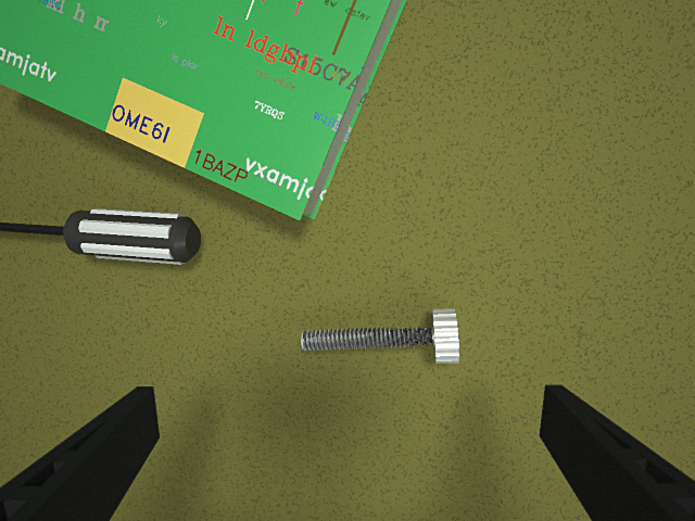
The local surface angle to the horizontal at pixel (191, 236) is 89 deg.
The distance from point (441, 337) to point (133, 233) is 0.117 metres.
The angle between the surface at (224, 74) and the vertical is 90 deg.
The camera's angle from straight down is 11 deg.
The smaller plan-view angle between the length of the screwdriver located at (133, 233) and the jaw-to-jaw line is 3 deg.
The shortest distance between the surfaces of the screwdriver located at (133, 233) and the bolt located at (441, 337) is 0.051 metres.
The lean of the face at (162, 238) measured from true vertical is 82 deg.
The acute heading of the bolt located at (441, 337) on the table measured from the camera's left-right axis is 5 deg.
